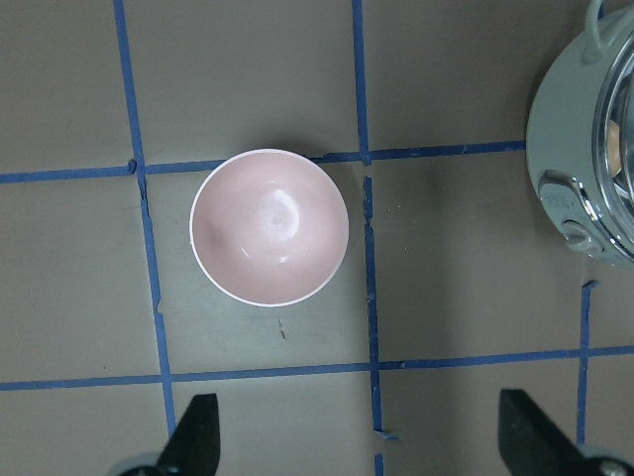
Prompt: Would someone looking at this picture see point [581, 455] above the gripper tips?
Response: No.

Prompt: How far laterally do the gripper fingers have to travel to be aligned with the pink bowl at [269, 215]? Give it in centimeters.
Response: Left: 6.6 cm.

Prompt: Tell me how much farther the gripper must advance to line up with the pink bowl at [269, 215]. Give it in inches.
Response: 13.1 in.

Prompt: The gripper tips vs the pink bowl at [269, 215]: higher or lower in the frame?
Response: Lower.

